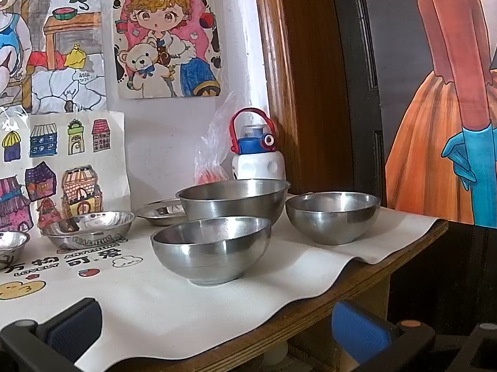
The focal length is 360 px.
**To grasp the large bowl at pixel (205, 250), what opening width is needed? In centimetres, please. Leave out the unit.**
11.1

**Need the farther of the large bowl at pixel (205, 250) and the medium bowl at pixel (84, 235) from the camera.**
medium bowl

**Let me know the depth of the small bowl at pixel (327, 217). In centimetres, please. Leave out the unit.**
41.3

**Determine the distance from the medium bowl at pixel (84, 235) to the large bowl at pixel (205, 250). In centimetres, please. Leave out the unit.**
26.8

